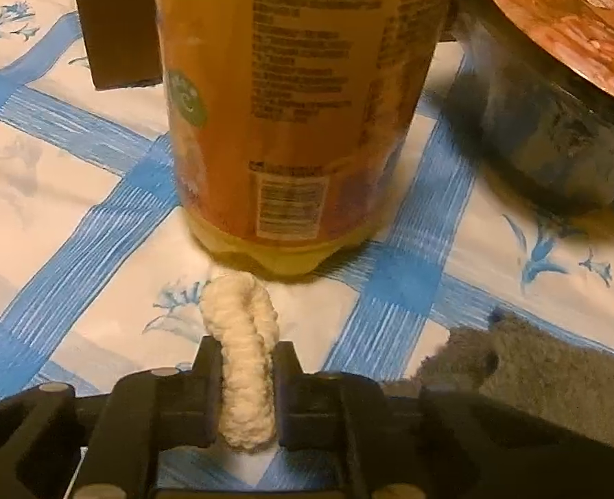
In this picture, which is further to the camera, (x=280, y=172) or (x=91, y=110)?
(x=91, y=110)

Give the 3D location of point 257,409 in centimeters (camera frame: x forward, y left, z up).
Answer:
(13.3, 1.3, -4.3)

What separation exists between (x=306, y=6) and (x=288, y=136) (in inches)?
1.59

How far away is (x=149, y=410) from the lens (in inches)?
3.41

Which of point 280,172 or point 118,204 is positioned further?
point 118,204

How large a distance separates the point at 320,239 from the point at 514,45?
10.3cm

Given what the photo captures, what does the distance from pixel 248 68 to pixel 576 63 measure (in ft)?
0.39

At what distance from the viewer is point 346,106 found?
127mm

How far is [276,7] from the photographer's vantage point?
0.331 feet

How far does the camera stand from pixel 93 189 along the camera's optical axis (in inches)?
8.12

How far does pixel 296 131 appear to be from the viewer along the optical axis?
0.13 m

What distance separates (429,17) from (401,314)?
0.374 feet

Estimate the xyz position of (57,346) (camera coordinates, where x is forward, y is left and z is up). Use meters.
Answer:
(0.167, 0.089, -0.036)

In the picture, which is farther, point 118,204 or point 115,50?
point 115,50

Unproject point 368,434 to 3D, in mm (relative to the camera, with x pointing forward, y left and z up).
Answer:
(80, -11, -30)

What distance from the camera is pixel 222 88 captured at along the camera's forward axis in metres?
0.12

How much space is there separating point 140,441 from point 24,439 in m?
0.02

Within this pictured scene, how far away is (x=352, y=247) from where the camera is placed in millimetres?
211

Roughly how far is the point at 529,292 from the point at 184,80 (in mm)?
162

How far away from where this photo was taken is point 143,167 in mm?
217

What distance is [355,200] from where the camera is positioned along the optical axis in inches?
6.59

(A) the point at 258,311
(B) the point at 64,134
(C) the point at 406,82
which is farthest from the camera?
(B) the point at 64,134

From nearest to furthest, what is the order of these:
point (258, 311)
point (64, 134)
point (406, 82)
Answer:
point (406, 82)
point (258, 311)
point (64, 134)
